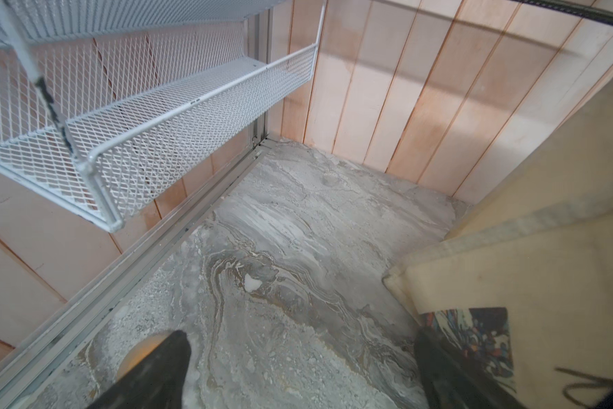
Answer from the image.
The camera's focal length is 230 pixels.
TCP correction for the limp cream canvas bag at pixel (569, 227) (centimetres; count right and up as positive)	(15, 2)
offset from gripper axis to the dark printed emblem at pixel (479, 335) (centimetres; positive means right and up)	(12, -5)
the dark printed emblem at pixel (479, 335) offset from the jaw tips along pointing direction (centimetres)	4
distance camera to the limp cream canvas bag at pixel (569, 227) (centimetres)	13
